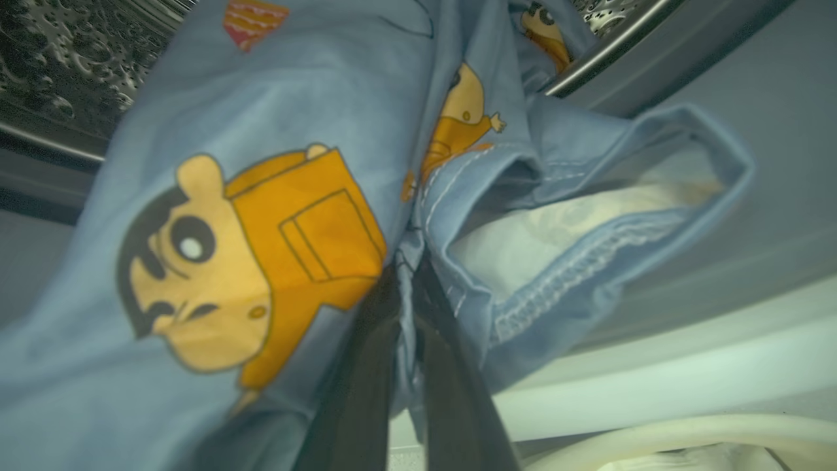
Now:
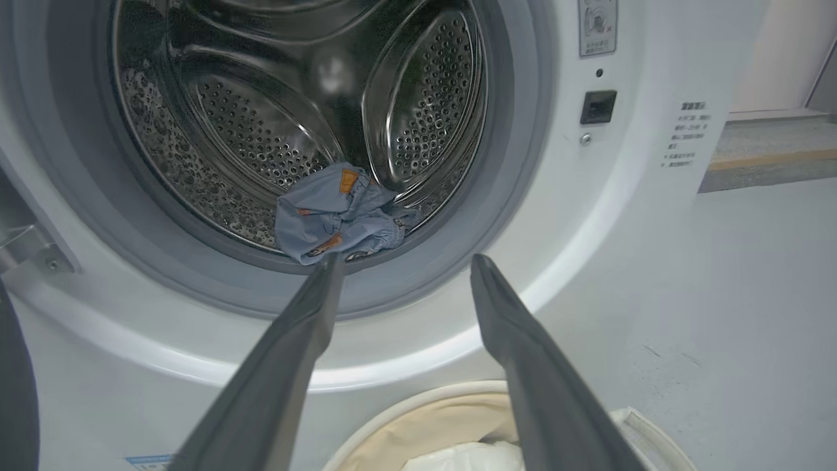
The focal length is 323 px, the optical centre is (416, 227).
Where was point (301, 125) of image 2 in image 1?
out of view
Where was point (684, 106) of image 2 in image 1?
out of view
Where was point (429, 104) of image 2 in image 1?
out of view
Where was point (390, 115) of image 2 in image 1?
out of view
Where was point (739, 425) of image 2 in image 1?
out of view
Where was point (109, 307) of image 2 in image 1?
out of view
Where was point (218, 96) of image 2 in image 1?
out of view
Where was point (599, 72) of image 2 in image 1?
out of view
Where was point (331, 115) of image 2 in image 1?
out of view
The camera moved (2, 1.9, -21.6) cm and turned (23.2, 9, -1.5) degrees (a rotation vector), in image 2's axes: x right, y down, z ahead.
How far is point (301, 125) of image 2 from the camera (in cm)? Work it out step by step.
Match in image 1: out of view, so can't triangulate
Depth ≈ 53.9 cm
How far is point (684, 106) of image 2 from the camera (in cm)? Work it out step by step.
Match in image 1: out of view, so can't triangulate
Depth ≈ 20.5 cm
